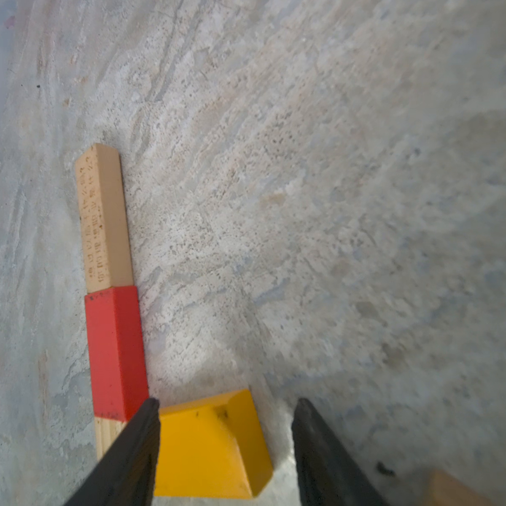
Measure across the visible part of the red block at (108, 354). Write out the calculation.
Real size ≈ 3.0 cm
Opposite edges: (89, 357), (143, 351)
Apparent size = √((143 − 89)² + (357 − 351)²) = 54 px
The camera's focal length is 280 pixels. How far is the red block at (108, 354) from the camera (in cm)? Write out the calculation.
Depth = focal length × real size / apparent size = 280 × 3.0 / 54 = 15.6 cm
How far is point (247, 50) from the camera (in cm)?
11.7
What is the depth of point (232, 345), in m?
0.117
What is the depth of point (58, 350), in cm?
20.7
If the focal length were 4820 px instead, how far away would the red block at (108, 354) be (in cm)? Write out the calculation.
Depth = focal length × real size / apparent size = 4820 × 3.0 / 54 = 267.8 cm
